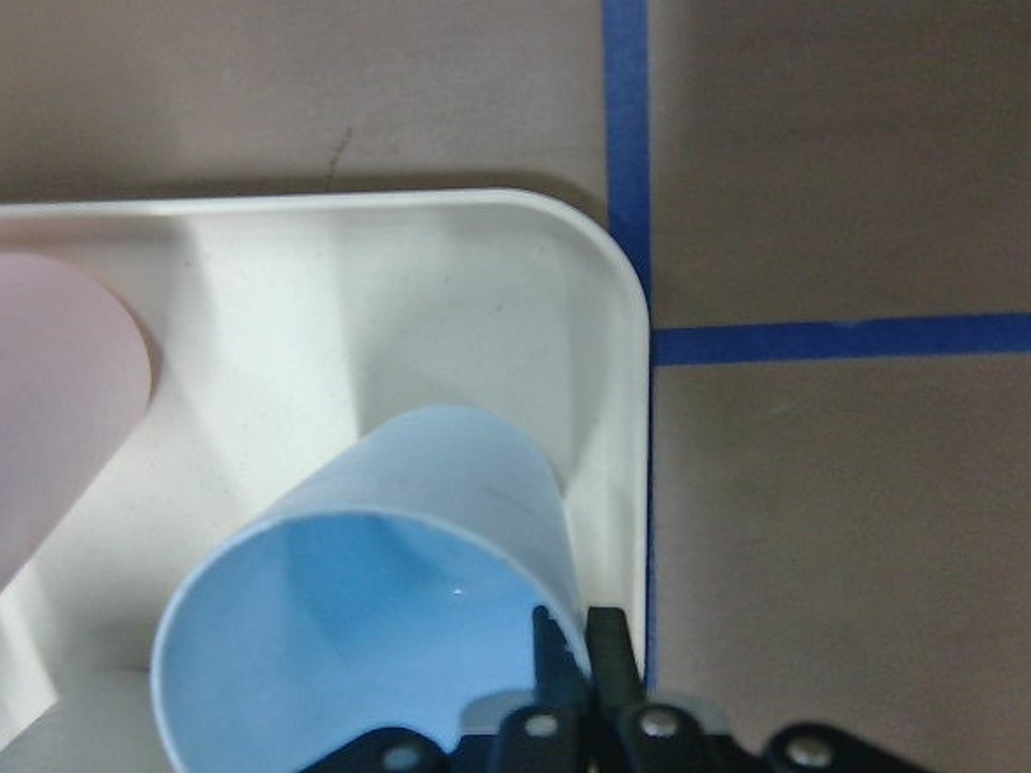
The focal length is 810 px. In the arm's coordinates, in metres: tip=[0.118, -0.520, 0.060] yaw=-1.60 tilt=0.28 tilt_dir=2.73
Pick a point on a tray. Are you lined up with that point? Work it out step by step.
Tray: pixel (307, 318)
Going straight down, the gripper lands at: (594, 495)
Offset right in the picture ≈ -0.074 m
Offset up in the picture ≈ 0.048 m
Picture right, in the arm's axes = (cos(yaw), sin(yaw)) = (cos(-1.60), sin(-1.60)) = (-0.029, -1.000)
Picture up, in the arm's axes = (-sin(yaw), cos(yaw)) = (1.000, -0.029)
Move = offset right × picture right + offset up × picture up = -0.074 × (-0.029, -1.000) + 0.048 × (1.000, -0.029) = (0.050, 0.073) m
New position = tip + move = (0.118, -0.520) + (0.050, 0.073) = (0.168, -0.447) m
Length of the move = √(0.050² + 0.073²) = 0.088 m
Lined up (within 0.02 m)? 0.088 ≥ 0.02, so no
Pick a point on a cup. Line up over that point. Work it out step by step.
Cup: pixel (370, 606)
Going straight down, the gripper lands at: (594, 495)
Offset right in the picture ≈ -0.055 m
Offset up in the picture ≈ -0.017 m
Picture right, in the arm's axes = (cos(yaw), sin(yaw)) = (cos(-1.60), sin(-1.60)) = (-0.029, -1.000)
Picture up, in the arm's axes = (-sin(yaw), cos(yaw)) = (1.000, -0.029)
Move = offset right × picture right + offset up × picture up = -0.055 × (-0.029, -1.000) + (-0.017) × (1.000, -0.029) = (-0.015, 0.055) m
New position = tip + move = (0.118, -0.520) + (-0.015, 0.055) = (0.103, -0.465) m
Length of the move = √((-0.015)² + 0.055²) = 0.057 m
Already lined up (within 0.02 m)? 0.057 ≥ 0.02, so no
